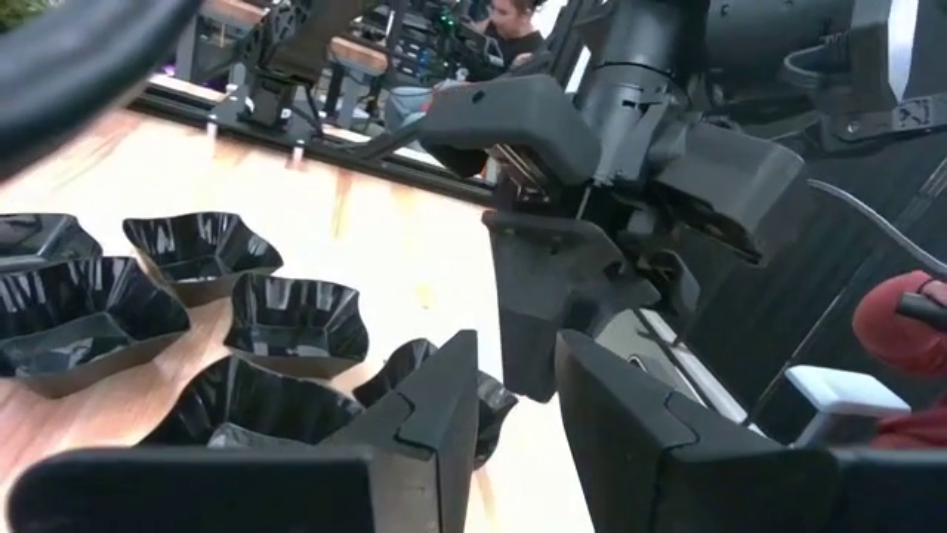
Prompt: Gripper needs to go left or right to reach the plate near x=199, y=249?
Response: Left

Prompt: If we only count the gripper's forward direction, how far is the plate near x=199, y=249 from the fingertips? [centimetres]
Response: ~26.8cm

